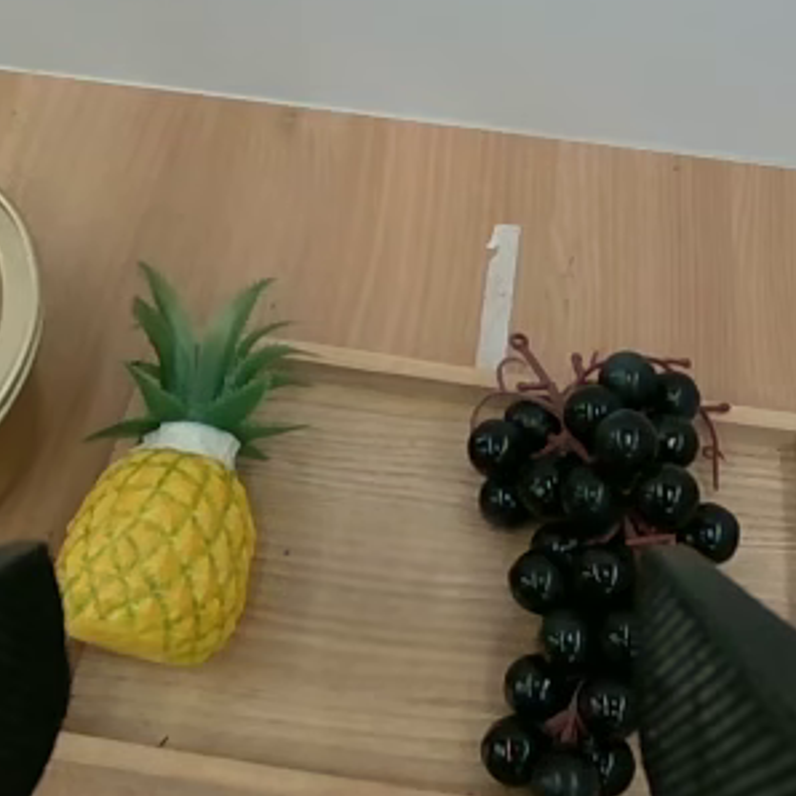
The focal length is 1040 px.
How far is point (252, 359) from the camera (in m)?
0.358
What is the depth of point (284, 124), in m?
0.499
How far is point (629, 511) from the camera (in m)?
0.336
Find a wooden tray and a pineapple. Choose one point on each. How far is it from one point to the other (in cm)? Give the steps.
Wooden tray: pixel (348, 698), depth ~ 34.2 cm
Pineapple: pixel (153, 567), depth ~ 30.5 cm
Offset in the image plane ~ 7.5 cm
Depth offset = 34.2 - 30.5 = 3.7 cm
Distance = sqrt(offset in the image plane**2 + depth offset**2) = sqrt(7.5**2 + 3.7**2) = 8.4 cm
